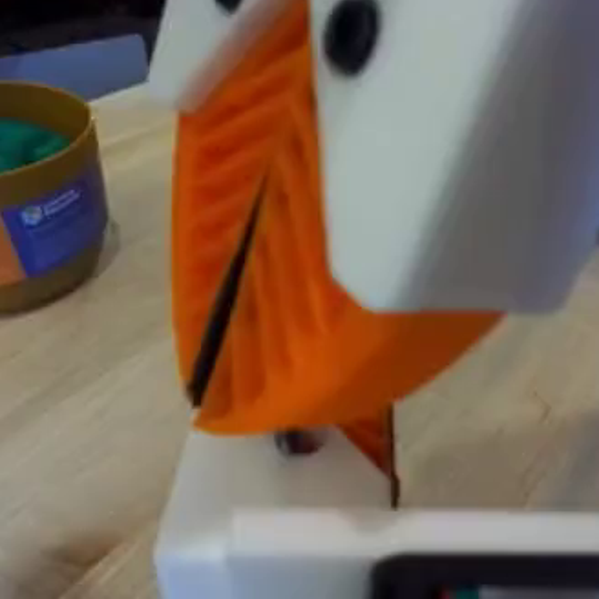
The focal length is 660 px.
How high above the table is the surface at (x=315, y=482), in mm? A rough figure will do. 179 mm
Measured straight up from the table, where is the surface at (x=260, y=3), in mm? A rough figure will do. 255 mm
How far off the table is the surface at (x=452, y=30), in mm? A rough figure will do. 264 mm
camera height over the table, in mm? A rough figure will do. 284 mm
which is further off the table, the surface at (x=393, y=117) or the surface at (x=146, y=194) the surface at (x=393, y=117)
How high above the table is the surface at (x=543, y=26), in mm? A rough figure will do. 266 mm
